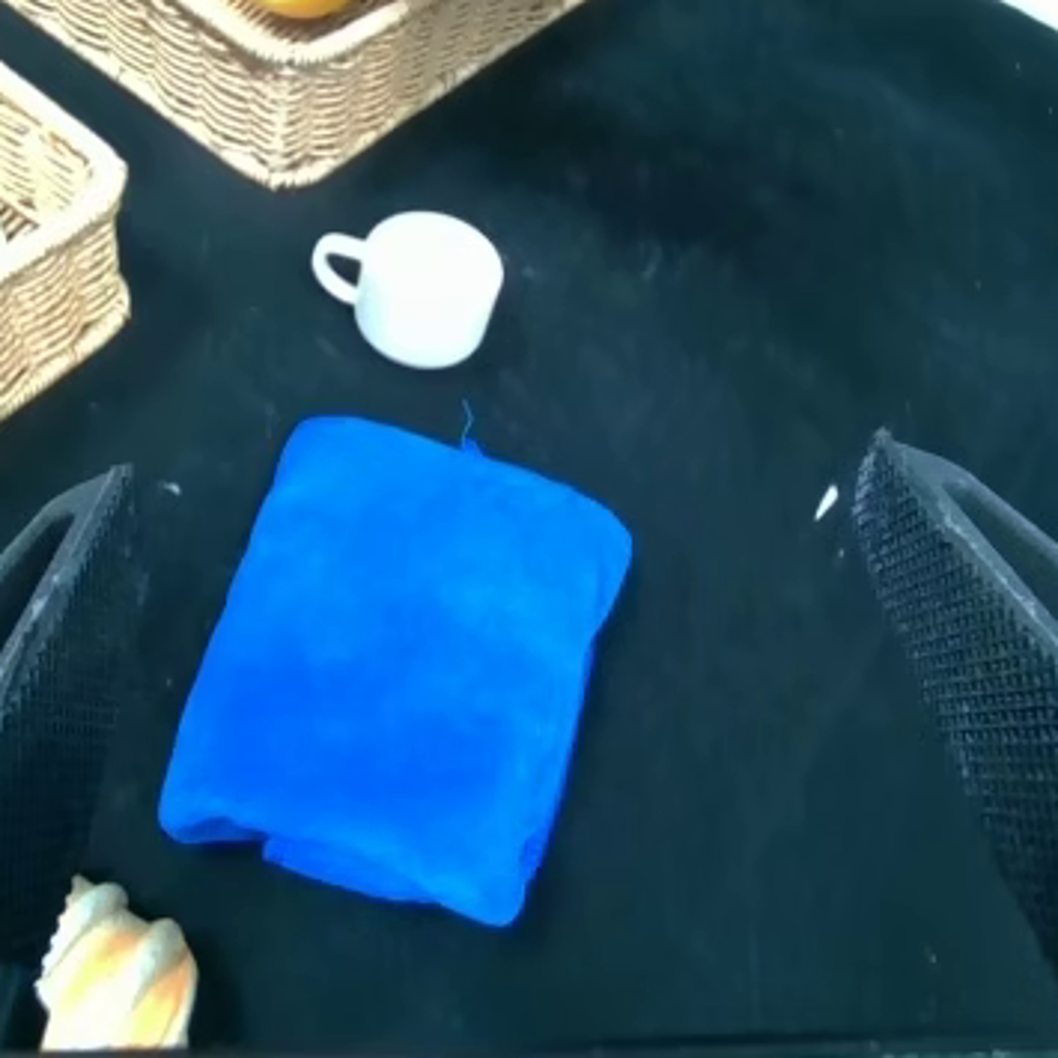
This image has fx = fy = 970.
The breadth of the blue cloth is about 114 mm.
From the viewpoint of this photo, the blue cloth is 291 mm away.
